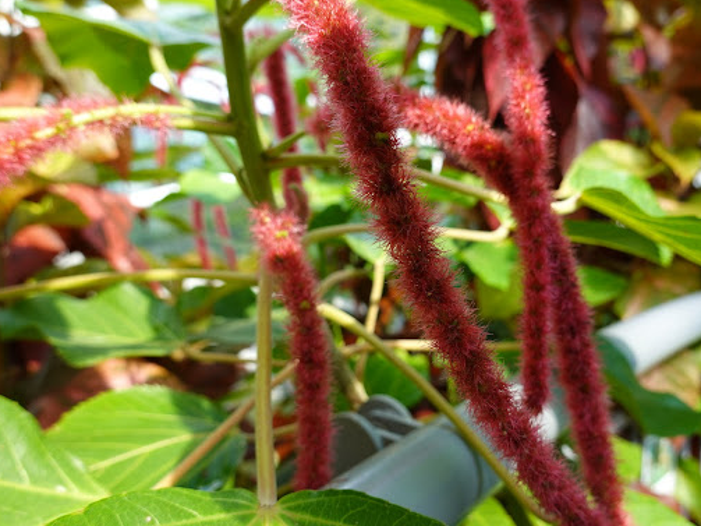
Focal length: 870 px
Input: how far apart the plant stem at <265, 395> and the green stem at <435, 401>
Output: 9.0 cm
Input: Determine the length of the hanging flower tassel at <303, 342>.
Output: 12.2 cm
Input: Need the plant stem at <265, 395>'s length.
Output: 10.6 cm
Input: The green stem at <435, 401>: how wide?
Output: 0.6 cm
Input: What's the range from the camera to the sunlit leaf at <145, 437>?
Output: 52.2 cm
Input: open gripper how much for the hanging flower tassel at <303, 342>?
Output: 1.6 cm
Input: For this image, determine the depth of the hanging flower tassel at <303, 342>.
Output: 38.1 cm
